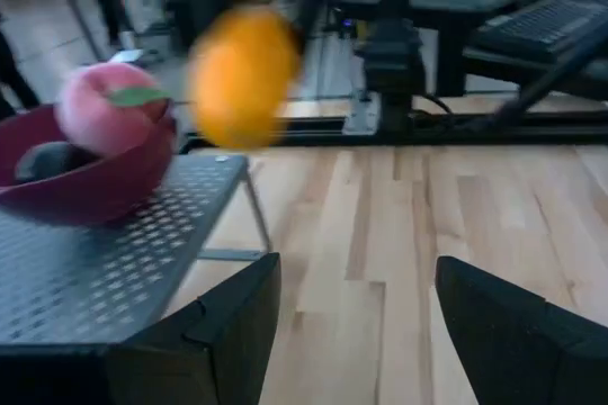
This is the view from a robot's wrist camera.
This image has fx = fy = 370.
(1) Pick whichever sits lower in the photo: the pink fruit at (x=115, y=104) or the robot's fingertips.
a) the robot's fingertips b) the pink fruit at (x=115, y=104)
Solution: a
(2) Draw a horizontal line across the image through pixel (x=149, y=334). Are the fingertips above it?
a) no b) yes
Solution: b
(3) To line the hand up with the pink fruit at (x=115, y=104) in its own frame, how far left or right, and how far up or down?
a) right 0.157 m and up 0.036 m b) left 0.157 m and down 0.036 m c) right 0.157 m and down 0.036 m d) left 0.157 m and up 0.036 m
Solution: d
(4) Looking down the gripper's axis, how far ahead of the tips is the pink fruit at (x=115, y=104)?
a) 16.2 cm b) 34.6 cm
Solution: a
